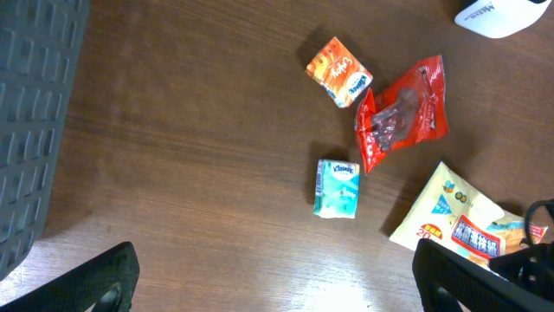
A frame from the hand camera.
[request] The orange packet near <335, 69>, length end to end? Round it. Tell me briefly.
[reply] Around 7 cm long.
[request] Ranking the grey basket near <43, 24> and the red bag near <401, 117> by distance from the camera, which comes out farther? Tell me briefly.
[reply] That would be the red bag.
[request] Before I pick it up, is the orange packet near <335, 69> wider than 9 cm? Write 1 for yes and 0 for no.
[reply] 0
